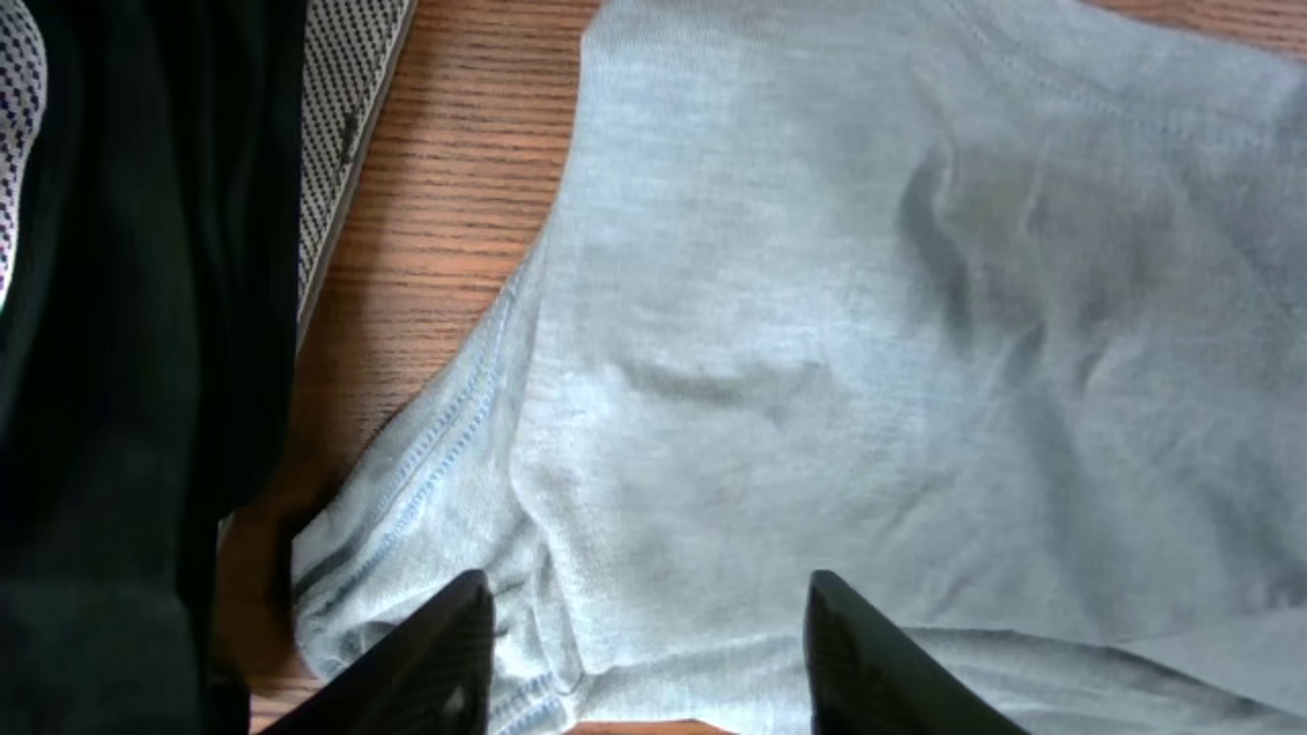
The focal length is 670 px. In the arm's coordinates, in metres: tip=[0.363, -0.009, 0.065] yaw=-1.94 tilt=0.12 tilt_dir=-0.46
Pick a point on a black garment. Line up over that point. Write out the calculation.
Black garment: at (148, 319)
Going straight down, the gripper lands at: (648, 418)
Error right in the picture ≈ -0.084 m
Error up in the picture ≈ 0.034 m
Picture right, in the arm's axes = (cos(yaw), sin(yaw)) = (cos(-1.94), sin(-1.94)) = (-0.361, -0.933)
Picture up, in the arm's axes = (-sin(yaw), cos(yaw)) = (0.933, -0.361)
Move = error right · picture right + error up · picture up = -0.084 · (-0.361, -0.933) + 0.034 · (0.933, -0.361) = (0.062, 0.066) m
Goal = tip + move = (0.363, -0.009) + (0.062, 0.066) = (0.425, 0.057) m
Length of the move = √(0.062² + 0.066²) = 0.091 m
Already lined up (within 0.02 m)? 0.091 ≥ 0.02, so no
